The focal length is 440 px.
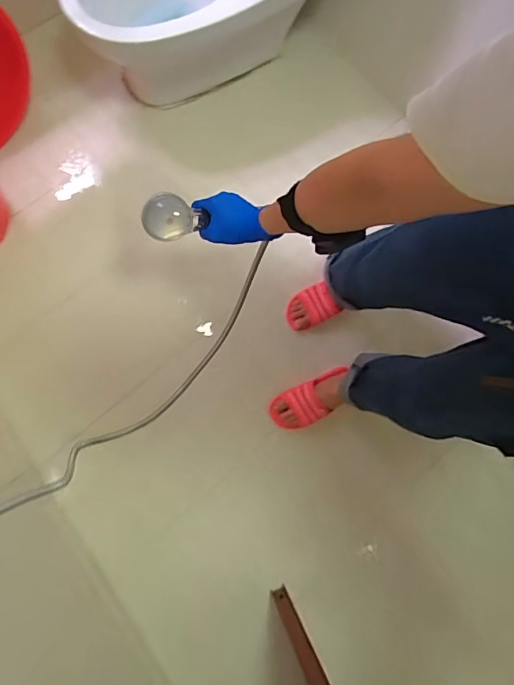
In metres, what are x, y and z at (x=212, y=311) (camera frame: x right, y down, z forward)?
(-0.131, -0.103, 1.205)

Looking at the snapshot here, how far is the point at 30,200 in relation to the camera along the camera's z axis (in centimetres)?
110.1

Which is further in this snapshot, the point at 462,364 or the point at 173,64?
the point at 173,64

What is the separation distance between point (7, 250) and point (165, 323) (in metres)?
0.463

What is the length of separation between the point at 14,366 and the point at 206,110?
96.8cm

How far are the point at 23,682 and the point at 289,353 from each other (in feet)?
2.748

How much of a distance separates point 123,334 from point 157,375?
5.38 inches

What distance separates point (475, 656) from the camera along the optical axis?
1.433 meters

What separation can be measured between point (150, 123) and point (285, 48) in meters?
0.499

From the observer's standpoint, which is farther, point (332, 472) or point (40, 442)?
point (332, 472)

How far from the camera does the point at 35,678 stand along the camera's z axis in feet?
3.118

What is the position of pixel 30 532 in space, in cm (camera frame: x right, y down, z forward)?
(-49.4, 37.7, 101.1)

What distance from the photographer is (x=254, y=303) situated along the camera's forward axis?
4.021ft

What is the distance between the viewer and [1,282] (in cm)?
103.9

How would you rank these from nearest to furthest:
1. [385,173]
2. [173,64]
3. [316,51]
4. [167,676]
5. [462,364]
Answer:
[385,173] → [462,364] → [173,64] → [167,676] → [316,51]

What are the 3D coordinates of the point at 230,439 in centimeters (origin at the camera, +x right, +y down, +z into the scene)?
(-9.1, 22.1, 128.1)

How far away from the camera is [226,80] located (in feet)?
4.030

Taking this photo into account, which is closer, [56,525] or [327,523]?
[56,525]

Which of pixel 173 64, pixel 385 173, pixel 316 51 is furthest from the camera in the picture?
pixel 316 51

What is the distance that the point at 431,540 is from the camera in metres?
1.460

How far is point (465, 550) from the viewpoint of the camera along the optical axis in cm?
147.0

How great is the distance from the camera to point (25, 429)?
107.8 centimetres

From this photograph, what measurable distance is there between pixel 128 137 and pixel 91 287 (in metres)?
0.520
